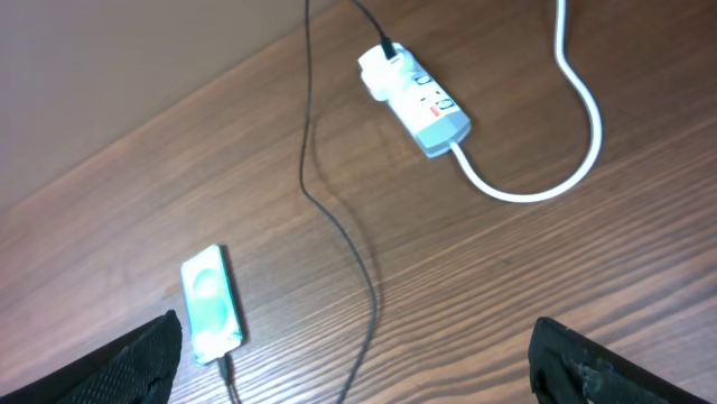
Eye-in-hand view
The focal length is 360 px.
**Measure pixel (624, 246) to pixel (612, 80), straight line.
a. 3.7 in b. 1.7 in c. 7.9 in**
c

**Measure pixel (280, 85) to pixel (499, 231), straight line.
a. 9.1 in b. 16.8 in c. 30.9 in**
b

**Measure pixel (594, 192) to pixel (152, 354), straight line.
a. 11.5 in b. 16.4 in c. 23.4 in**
b

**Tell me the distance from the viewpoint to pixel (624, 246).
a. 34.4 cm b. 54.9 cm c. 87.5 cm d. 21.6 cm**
a

